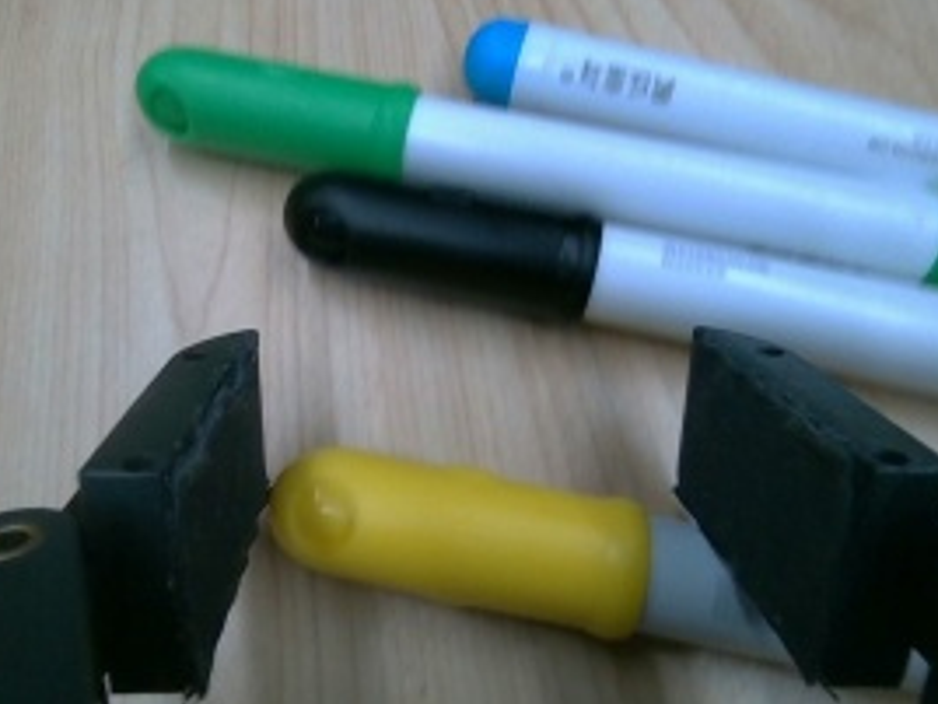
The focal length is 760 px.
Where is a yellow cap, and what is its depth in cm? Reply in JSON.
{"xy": [463, 544], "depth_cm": 9.5}
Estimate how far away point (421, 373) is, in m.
0.117
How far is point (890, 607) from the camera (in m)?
0.064
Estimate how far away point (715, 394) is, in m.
0.083
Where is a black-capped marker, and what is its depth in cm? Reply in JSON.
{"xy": [645, 274], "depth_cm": 10.6}
